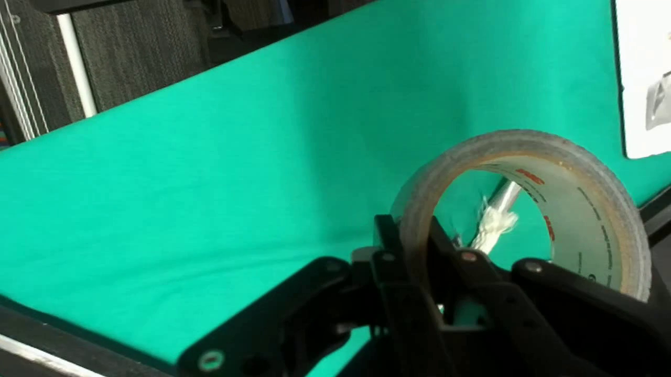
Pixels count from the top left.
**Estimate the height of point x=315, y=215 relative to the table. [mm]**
Its height is 0 millimetres.

